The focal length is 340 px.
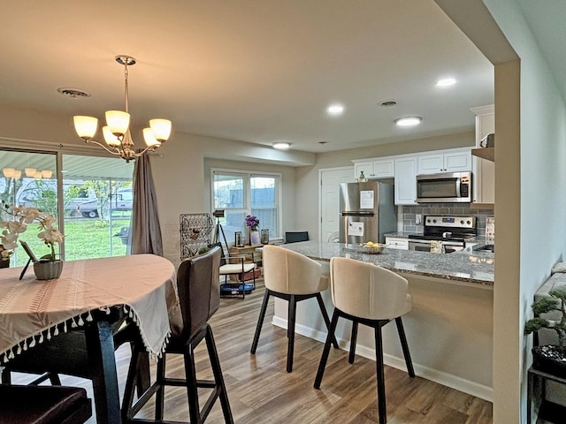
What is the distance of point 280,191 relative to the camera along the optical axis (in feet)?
23.0

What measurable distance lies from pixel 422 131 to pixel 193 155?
3.27 metres

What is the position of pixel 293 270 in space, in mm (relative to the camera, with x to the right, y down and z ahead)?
(81, 466, 2668)

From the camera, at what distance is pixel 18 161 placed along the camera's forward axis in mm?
3525

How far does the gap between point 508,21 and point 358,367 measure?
2439 millimetres

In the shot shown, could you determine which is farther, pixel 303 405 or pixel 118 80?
pixel 118 80

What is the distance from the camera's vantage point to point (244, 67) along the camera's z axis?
2.46 m

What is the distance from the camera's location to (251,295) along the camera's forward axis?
486 cm

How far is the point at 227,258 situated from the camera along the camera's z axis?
531 cm

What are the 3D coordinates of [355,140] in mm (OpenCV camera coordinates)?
(1187, -1158, 5484)

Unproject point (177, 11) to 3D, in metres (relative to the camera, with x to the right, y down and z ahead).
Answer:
(-0.54, -1.02, 1.72)

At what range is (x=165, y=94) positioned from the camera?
3035 mm

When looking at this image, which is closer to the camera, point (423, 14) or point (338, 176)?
point (423, 14)

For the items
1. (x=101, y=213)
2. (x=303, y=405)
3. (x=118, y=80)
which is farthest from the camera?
(x=101, y=213)

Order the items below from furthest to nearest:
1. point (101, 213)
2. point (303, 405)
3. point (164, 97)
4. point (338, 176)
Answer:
1. point (338, 176)
2. point (101, 213)
3. point (164, 97)
4. point (303, 405)

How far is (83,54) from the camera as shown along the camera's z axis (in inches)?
85.8

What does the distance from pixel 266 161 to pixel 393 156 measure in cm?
219

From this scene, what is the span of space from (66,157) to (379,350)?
3853 millimetres

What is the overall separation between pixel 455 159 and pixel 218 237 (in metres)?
3.81

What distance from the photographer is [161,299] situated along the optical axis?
151cm

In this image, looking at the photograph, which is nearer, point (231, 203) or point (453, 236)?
point (453, 236)

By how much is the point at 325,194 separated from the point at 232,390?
192 inches

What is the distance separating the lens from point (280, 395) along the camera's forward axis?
2.32 meters
